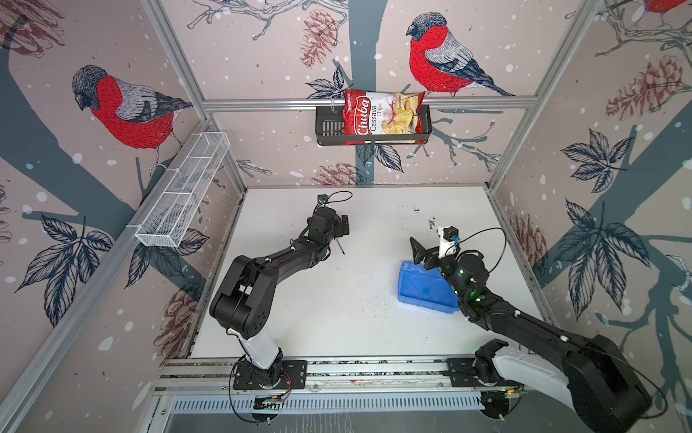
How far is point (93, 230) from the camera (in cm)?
57.5
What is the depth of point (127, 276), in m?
0.660
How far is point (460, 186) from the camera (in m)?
1.255
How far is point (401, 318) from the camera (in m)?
0.853
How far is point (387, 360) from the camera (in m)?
0.779
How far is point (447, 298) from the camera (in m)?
0.889
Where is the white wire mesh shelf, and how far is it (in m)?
(165, 223), 0.709 m
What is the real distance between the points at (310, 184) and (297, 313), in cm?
61.1
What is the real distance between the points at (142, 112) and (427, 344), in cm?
106.1
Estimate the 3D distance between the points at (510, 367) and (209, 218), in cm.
106.9
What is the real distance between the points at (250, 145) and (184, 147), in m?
0.291
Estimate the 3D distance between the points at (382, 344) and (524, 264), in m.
0.655
